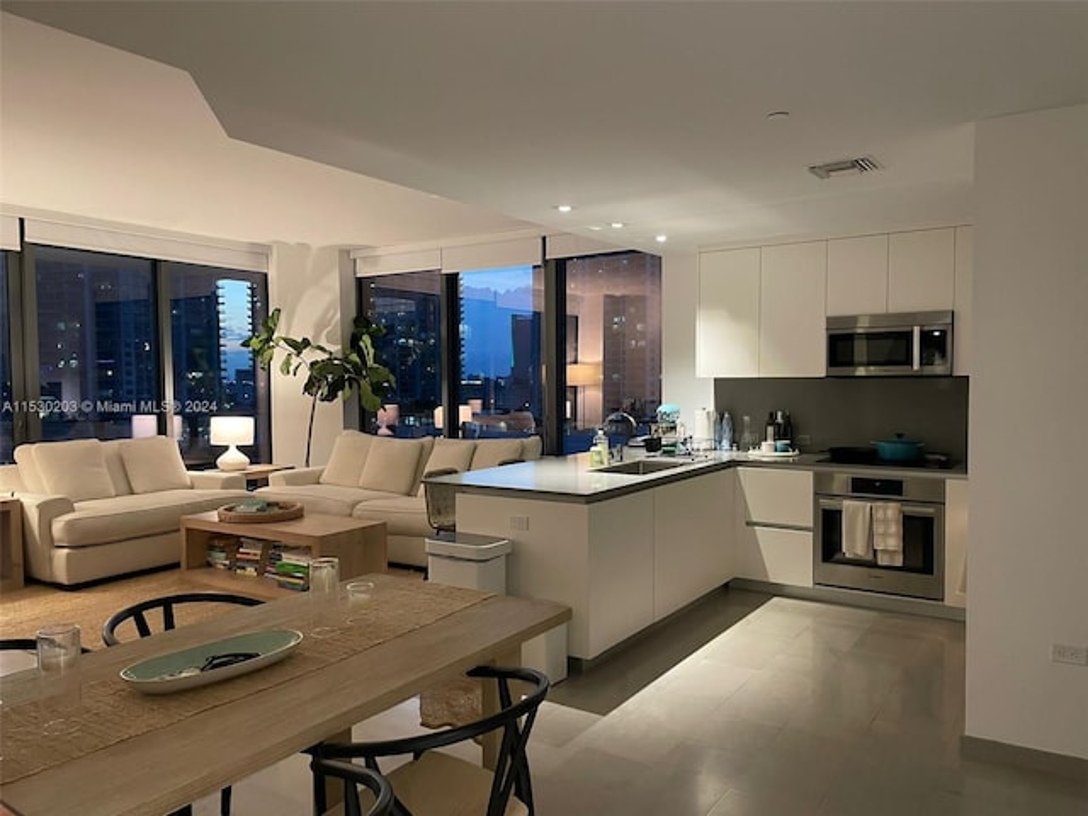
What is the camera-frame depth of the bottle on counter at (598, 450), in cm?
477.3
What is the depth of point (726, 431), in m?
5.86
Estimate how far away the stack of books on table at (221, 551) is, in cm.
567.6
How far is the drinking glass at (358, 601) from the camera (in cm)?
230.1
